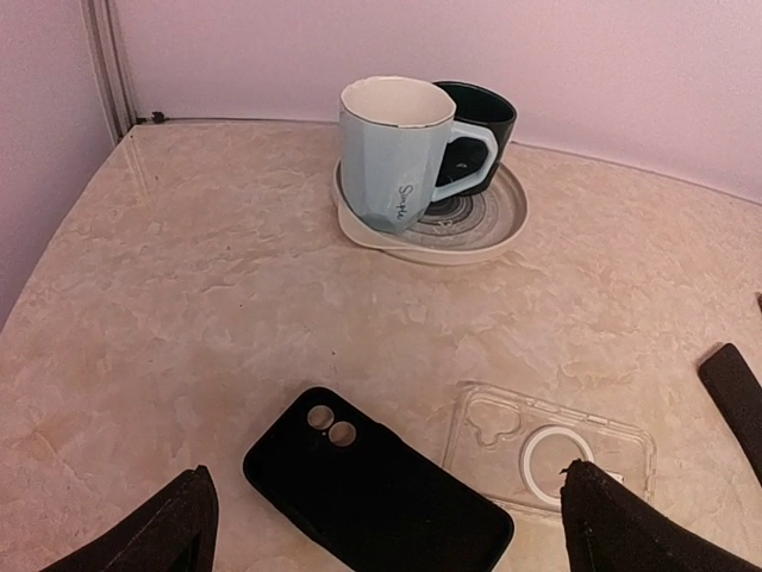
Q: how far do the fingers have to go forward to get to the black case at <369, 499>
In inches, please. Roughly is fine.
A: 3 in
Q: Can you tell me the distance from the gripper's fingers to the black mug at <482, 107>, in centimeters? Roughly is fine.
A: 38 cm
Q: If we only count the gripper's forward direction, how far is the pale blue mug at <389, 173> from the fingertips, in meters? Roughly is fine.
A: 0.23 m
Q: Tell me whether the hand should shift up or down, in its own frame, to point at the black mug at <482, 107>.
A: up
